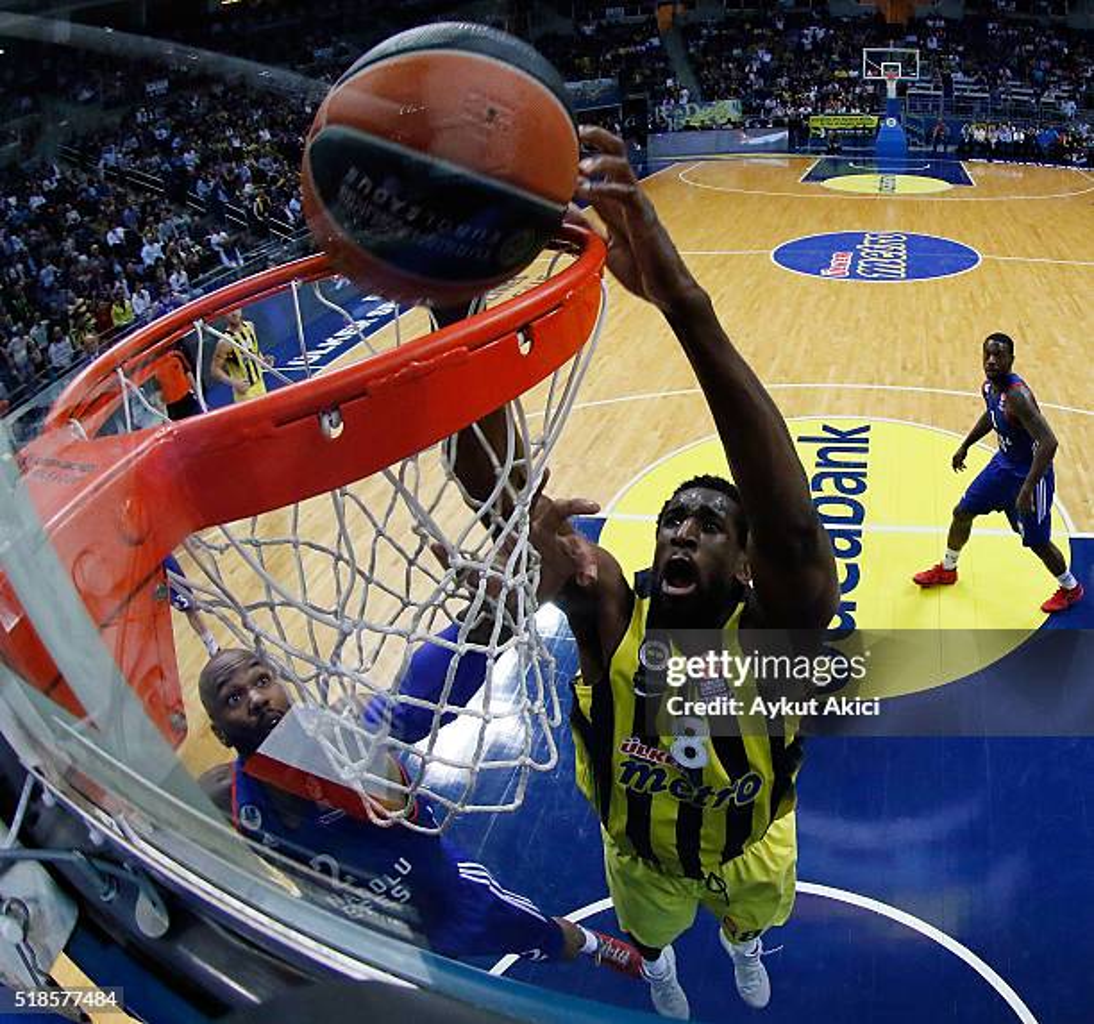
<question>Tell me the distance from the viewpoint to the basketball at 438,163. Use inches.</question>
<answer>48.0 inches</answer>
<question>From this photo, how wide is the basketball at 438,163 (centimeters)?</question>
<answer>22.6 centimeters</answer>
